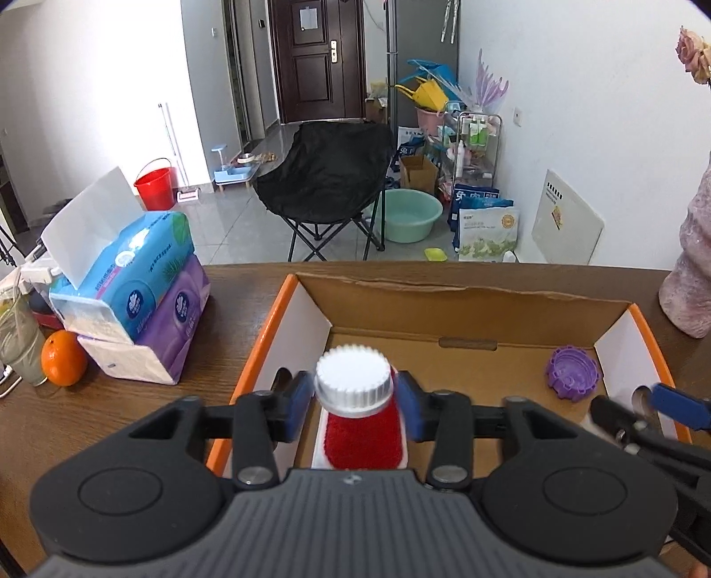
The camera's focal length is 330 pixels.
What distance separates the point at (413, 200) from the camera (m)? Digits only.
1.80
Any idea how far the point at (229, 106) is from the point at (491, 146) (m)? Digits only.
2.36
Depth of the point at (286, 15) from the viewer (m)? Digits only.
3.00
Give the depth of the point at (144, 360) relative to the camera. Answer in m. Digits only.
0.25
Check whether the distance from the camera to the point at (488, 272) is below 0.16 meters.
no
